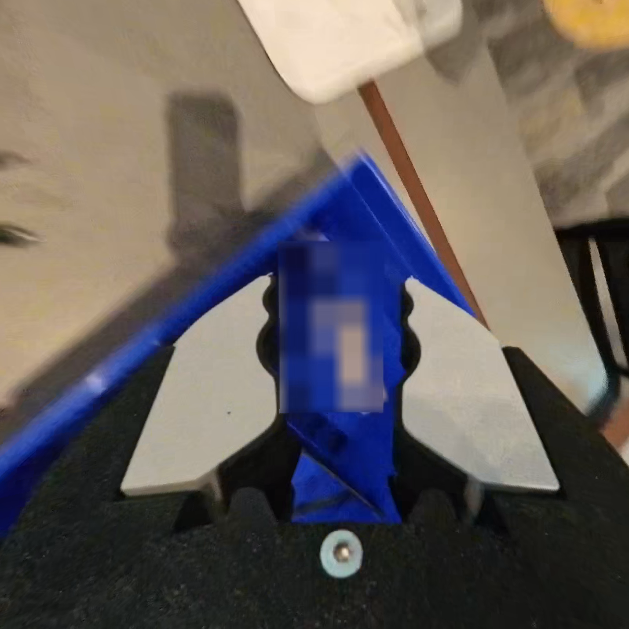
Operator: Please estimate how far the surface at (360, 615) lies from the surface at (542, 342).
Robot: 19.1 inches
Operator: distance the surface at (557, 57) and the surface at (25, 149)
Robot: 74.7 inches
Operator: What's the distance to the surface at (542, 342) from the camera position?
Robot: 17.0 inches
Operator: what's the real distance the surface at (385, 198) to the surface at (180, 26)
Robot: 7.9 inches
Operator: Checking: how far is the surface at (180, 26) from my camera right now?
Robot: 10.4 inches
Operator: camera to the surface at (385, 198) distance pls
Robot: 8.8 inches
